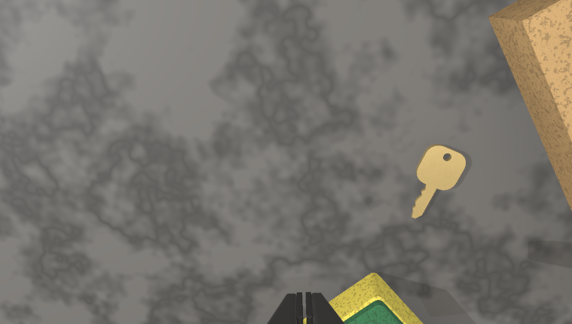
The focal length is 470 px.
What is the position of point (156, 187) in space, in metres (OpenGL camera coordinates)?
(-0.068, -0.014, -0.248)

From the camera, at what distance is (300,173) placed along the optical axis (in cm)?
23.9

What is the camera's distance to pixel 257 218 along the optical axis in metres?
0.249

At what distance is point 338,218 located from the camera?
245 millimetres

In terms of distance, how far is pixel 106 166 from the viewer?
24.6cm

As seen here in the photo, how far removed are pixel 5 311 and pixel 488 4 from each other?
309mm

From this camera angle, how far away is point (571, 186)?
0.213m

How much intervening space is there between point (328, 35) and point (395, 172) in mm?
75

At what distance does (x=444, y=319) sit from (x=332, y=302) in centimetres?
6.4

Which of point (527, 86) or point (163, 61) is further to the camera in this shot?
point (163, 61)

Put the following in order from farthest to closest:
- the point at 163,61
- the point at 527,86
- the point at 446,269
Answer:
the point at 446,269, the point at 163,61, the point at 527,86

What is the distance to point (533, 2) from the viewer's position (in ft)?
0.606

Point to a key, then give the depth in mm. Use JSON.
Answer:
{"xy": [436, 173], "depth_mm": 230}

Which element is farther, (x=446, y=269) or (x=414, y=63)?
(x=446, y=269)

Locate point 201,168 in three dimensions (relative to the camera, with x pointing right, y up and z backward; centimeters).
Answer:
(-4.3, -0.3, -24.2)

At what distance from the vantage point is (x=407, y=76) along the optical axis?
0.219 metres

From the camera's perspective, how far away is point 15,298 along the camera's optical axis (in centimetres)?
27.9

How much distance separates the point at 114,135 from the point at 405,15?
15.2cm
